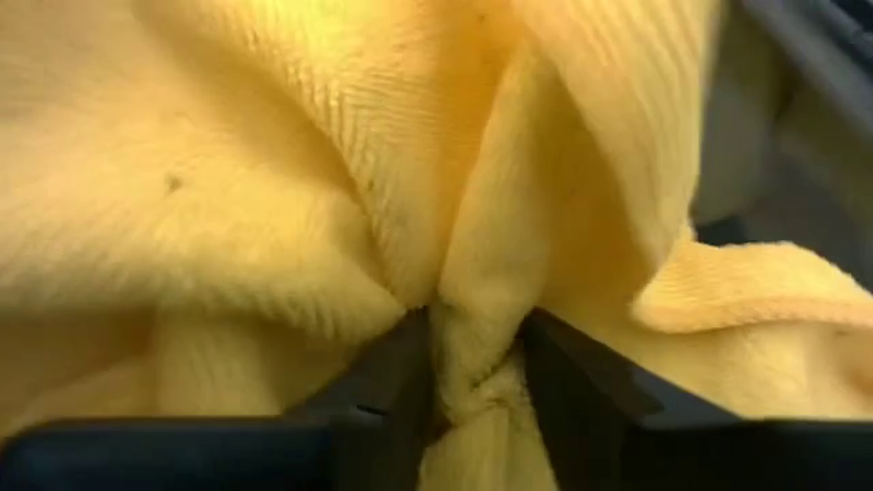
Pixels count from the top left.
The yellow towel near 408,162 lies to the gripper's left.
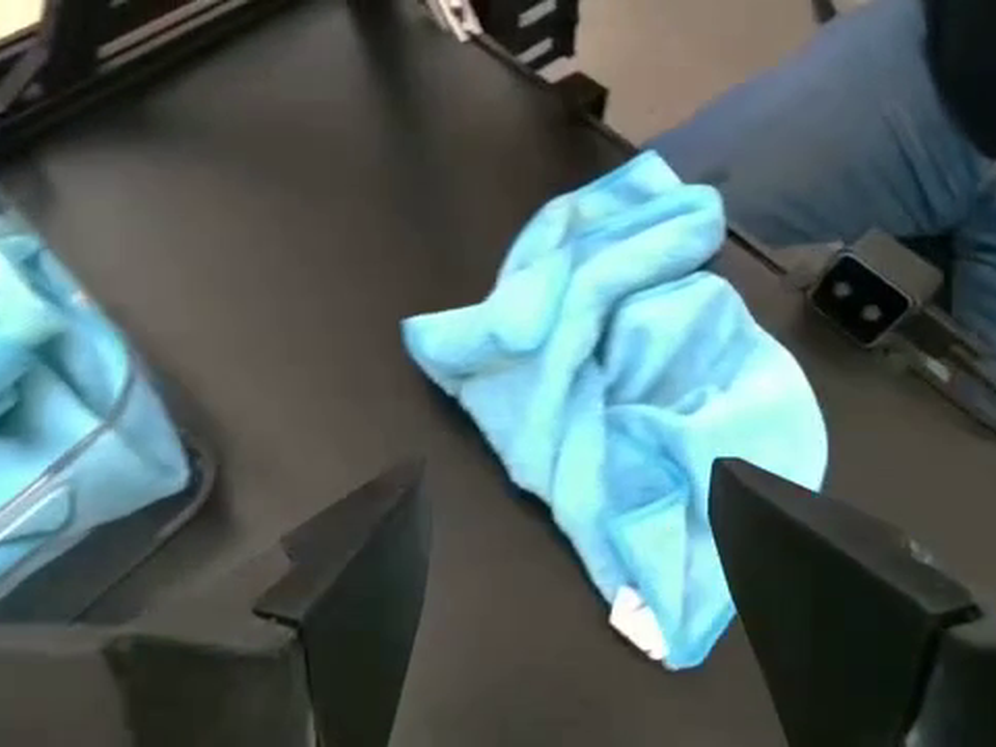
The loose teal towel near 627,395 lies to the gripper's right.
